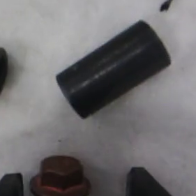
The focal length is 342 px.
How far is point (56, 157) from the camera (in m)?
0.120
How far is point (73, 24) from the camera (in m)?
0.121
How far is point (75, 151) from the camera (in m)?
0.125
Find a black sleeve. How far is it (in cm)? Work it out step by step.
Location: (115, 69)
Edge pixels: (67, 99), (160, 39)
Span in the image = √((160 - 67)² + (99 - 39)²) = 111 px
Real span ≈ 3.5 cm
Distance = focal length · real span / span in the image = 342 · 3.5 / 111 = 10.8 cm
